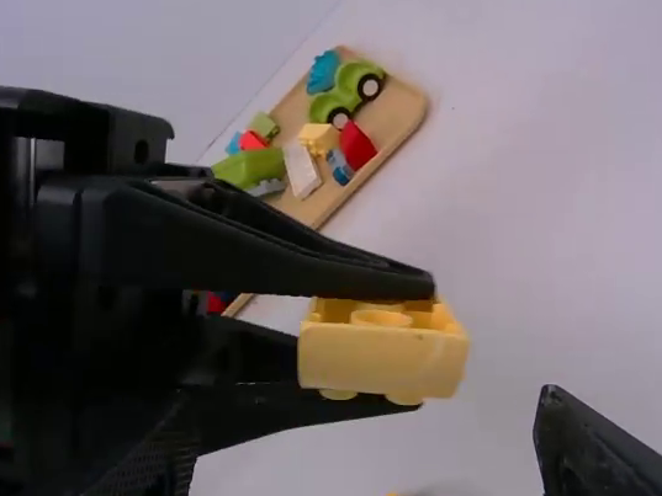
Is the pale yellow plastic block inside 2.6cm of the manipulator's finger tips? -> Yes.
